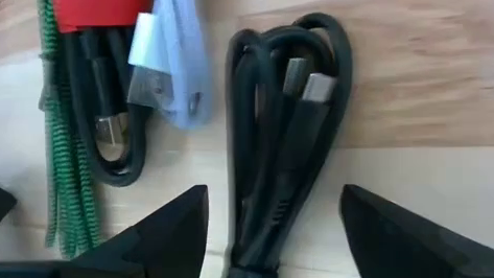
<question>On which side, left or right, of the fingers is the red strap at (104, 6)?</question>
<answer>left</answer>
<question>How far should the fingers shift up or down, in the wrist frame, to be in line with the red strap at (104, 6)?</question>
<answer>5.9cm up</answer>
<question>Quick one: depth of the red strap at (104, 6)?</question>
<answer>about 11.0cm</answer>
